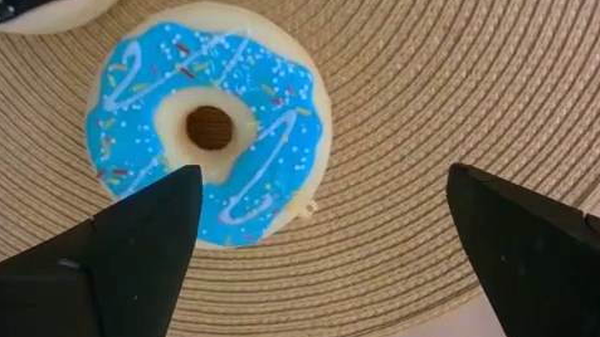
- finger-to-light blue donut located at x=208, y=126 gap: 0.056 m
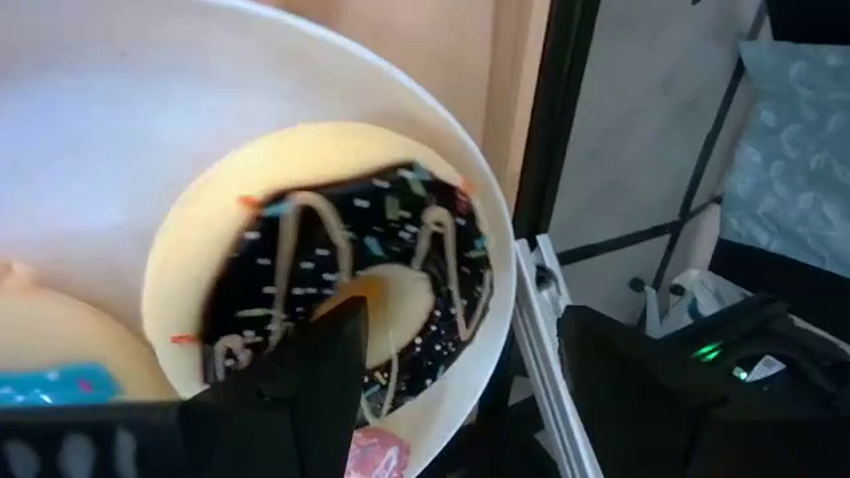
- finger-to-chocolate donut located at x=345, y=284 gap: 0.033 m
